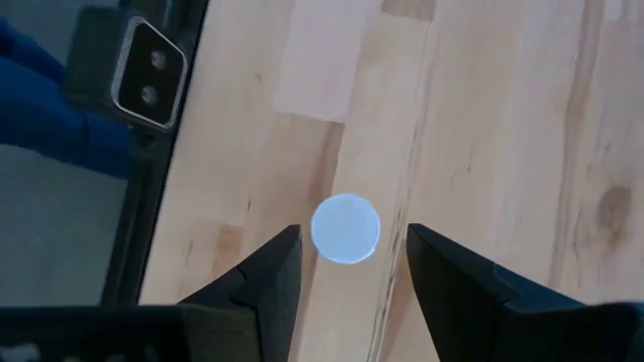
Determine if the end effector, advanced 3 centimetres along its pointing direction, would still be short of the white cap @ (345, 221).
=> no
